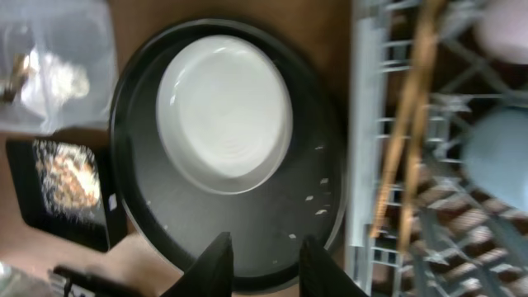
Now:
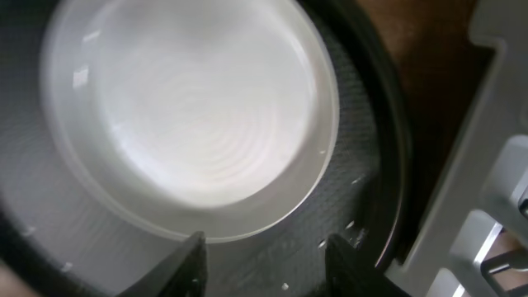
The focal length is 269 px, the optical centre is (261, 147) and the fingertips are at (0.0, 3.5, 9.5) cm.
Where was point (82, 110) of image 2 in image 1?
[172, 119]
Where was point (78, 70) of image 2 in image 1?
[171, 97]
